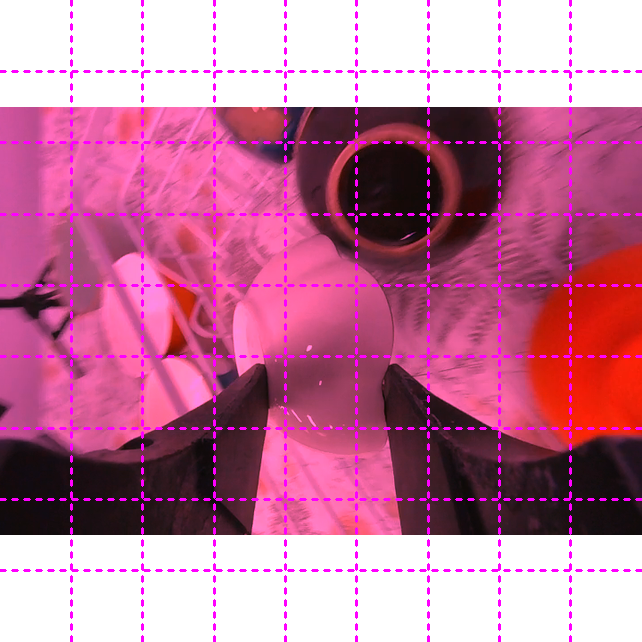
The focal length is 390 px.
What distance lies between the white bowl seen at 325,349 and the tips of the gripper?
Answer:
16 mm.
